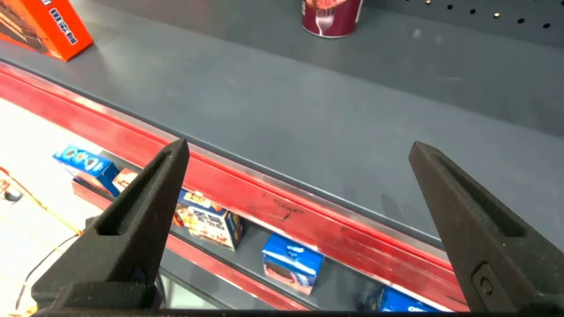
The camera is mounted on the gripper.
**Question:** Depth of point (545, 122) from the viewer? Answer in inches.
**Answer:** 11.4

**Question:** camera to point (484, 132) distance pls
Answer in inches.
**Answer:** 11.0

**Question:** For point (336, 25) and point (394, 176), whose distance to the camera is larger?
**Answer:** point (336, 25)

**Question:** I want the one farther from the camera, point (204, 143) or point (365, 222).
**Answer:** point (204, 143)

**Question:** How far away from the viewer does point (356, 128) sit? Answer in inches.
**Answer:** 10.9

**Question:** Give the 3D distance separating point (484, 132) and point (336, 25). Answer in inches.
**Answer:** 7.9

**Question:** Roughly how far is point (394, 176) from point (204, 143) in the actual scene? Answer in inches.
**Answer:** 6.7

